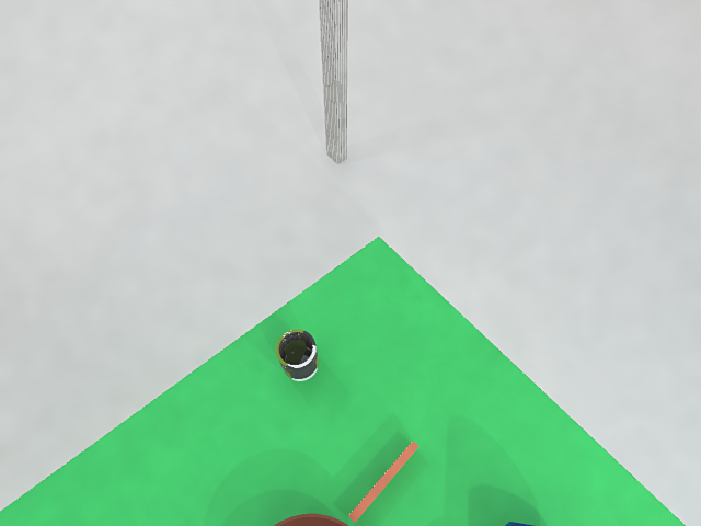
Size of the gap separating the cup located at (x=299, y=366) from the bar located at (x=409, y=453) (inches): 5.3 in
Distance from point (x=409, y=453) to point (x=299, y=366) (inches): 6.0 in
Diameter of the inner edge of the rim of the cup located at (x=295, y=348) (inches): 1.5 in
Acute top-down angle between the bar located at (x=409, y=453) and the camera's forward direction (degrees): 44°
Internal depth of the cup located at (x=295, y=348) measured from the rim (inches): 2.2 in
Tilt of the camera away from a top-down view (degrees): 30°
